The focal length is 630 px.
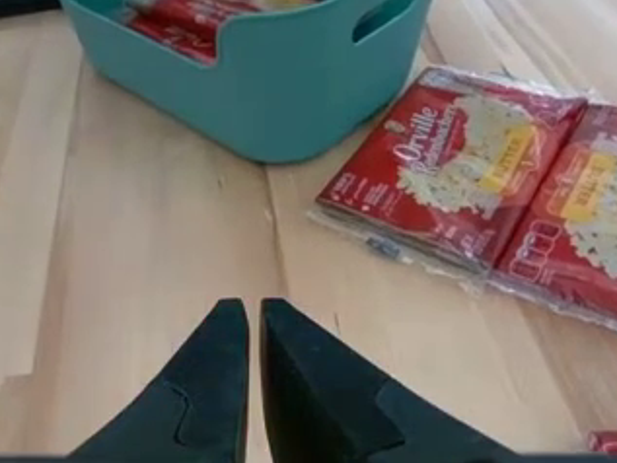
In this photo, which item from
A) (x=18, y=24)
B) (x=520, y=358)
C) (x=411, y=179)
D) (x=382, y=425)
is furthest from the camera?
(x=18, y=24)

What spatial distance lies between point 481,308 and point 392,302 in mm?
43

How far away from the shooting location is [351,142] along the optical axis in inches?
16.74

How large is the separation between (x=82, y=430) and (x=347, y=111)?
0.241m

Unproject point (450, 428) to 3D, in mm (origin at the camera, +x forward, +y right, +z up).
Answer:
(67, 14, -20)

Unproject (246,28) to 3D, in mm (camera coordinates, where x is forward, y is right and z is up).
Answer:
(325, -33, 106)

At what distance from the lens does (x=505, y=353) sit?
0.320 metres

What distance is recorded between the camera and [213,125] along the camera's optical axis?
408mm

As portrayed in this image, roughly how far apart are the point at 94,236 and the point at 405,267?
18.3cm

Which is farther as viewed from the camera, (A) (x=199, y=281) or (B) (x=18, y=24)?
(B) (x=18, y=24)

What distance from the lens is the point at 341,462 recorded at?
0.066 metres

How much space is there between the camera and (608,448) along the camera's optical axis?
27.7cm

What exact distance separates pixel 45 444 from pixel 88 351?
0.172 feet

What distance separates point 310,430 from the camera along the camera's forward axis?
0.247 feet

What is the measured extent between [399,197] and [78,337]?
195 mm

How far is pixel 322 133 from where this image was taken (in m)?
0.397

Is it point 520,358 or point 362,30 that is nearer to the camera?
point 520,358

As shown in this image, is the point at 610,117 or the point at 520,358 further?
the point at 610,117

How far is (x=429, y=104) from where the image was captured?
431mm

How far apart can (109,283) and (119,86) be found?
20.1cm

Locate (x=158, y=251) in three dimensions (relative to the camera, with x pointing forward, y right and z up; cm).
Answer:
(36.2, -8.9, -1.2)

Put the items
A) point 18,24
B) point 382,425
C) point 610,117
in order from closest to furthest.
1. point 382,425
2. point 610,117
3. point 18,24

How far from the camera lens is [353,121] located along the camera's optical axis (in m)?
0.411
